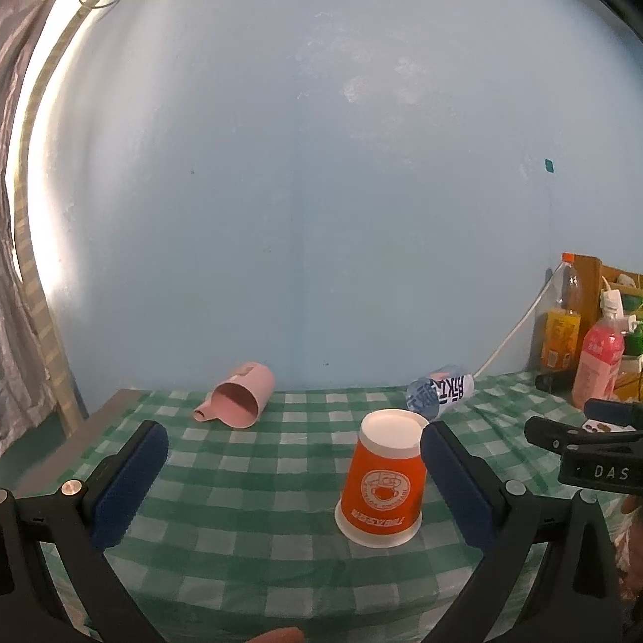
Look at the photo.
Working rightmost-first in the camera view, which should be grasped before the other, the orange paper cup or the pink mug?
the orange paper cup
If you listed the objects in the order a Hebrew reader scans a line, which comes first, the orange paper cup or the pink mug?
the orange paper cup
